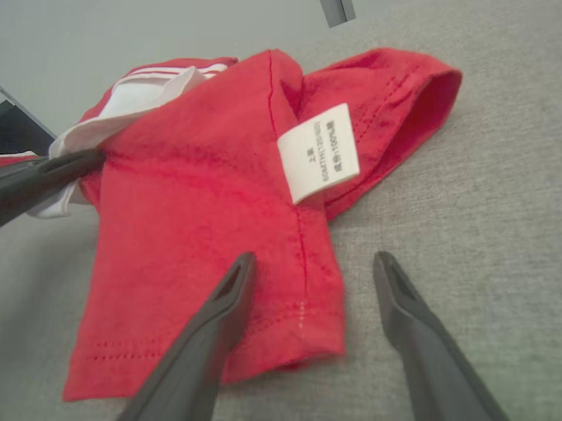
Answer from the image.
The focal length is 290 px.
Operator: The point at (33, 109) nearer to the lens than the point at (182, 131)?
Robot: No
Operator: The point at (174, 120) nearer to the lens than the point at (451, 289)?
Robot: No
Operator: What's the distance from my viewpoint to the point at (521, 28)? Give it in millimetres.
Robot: I'd estimate 140 millimetres.
